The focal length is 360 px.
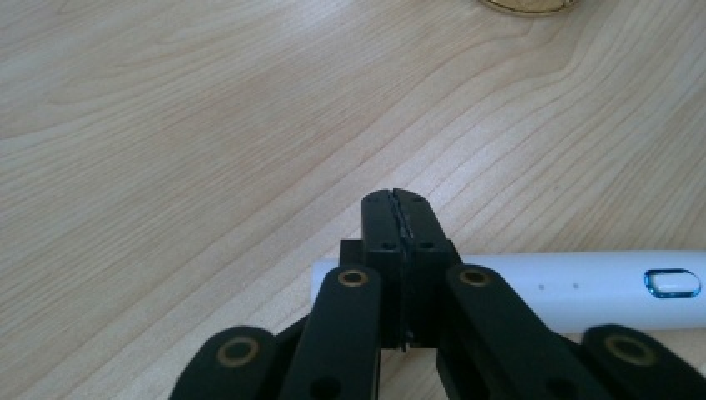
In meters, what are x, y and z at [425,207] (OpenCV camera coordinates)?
(0.019, 0.002, 0.094)

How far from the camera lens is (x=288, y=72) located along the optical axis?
165 millimetres

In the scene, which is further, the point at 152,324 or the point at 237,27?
the point at 237,27

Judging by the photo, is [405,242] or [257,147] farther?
[257,147]

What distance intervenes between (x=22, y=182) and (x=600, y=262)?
21.5 centimetres

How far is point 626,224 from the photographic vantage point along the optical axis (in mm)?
137

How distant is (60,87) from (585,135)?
9.14 inches

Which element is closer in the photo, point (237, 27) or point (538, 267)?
point (538, 267)

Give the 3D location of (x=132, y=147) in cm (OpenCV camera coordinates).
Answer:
(-9.2, -2.2, 15.0)

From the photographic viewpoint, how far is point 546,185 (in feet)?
0.468

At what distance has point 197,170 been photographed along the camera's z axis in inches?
5.75

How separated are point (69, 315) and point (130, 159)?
0.062 metres

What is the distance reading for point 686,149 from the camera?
14.9cm

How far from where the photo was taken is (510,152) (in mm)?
149

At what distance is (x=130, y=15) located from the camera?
180mm

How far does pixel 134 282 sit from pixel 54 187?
0.183ft

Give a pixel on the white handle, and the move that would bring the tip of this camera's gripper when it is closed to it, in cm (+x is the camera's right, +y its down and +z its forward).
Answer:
(550, 289), offset (4.9, 2.4, -0.5)

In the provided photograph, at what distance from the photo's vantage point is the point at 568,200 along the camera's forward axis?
14.0cm
